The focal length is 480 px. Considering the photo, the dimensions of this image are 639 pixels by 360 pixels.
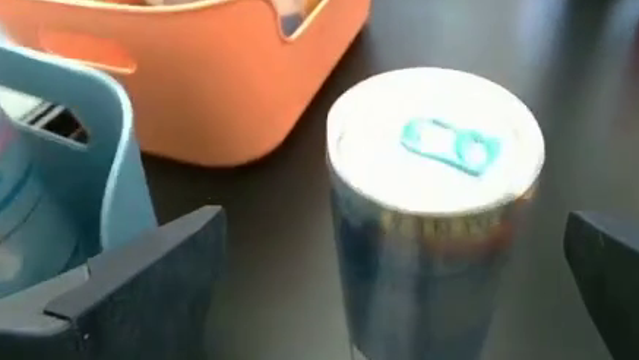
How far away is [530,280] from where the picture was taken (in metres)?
0.23

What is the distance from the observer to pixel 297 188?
0.974ft

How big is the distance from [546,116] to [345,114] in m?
0.26

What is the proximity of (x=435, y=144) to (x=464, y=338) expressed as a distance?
6.7 cm

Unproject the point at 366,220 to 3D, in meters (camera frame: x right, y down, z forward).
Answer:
(0.011, 0.009, 0.106)

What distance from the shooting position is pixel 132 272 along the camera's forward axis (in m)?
0.07

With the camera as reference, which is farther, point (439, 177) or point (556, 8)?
point (556, 8)

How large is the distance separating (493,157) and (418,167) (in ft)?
0.06

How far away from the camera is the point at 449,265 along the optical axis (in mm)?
108

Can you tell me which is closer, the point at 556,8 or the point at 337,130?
the point at 337,130

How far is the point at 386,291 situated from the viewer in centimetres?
12.2

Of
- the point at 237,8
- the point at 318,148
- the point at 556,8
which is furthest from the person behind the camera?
the point at 556,8

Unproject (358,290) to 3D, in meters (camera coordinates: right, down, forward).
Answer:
(0.011, 0.030, 0.133)

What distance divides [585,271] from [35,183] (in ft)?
0.52

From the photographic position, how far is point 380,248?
4.32 inches

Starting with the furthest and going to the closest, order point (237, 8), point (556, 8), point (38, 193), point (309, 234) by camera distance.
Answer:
point (556, 8) → point (309, 234) → point (237, 8) → point (38, 193)

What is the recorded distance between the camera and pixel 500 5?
44.2cm

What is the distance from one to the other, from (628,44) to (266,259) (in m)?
0.35

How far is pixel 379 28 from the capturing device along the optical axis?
0.43 meters

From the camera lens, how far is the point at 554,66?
0.36 metres

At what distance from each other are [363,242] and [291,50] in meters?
0.18

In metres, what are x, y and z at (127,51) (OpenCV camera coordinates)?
(-0.095, -0.064, 0.239)

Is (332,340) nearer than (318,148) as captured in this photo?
Yes
